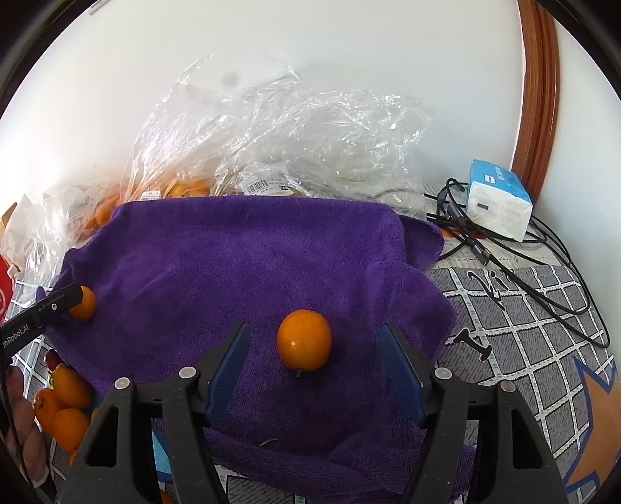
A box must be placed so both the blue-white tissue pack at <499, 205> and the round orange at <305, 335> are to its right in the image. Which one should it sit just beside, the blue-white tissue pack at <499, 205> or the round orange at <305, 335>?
the round orange
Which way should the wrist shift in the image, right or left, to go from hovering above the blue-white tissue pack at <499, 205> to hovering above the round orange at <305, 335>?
left
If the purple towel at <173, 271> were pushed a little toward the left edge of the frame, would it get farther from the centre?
yes
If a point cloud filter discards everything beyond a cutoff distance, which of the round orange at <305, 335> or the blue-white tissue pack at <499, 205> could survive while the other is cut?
the round orange
